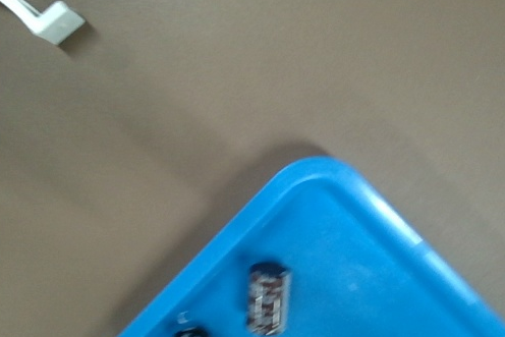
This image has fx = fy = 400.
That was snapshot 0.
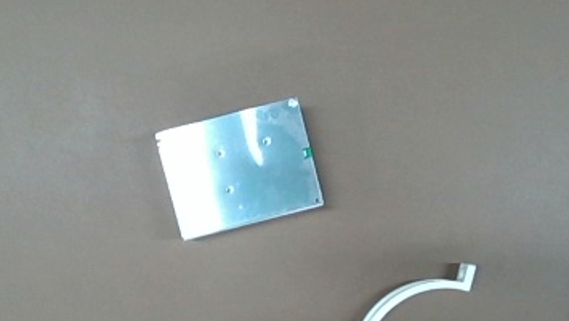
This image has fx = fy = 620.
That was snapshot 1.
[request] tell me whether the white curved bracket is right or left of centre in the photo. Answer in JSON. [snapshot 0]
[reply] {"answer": "left"}
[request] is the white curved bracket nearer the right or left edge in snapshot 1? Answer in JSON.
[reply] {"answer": "right"}
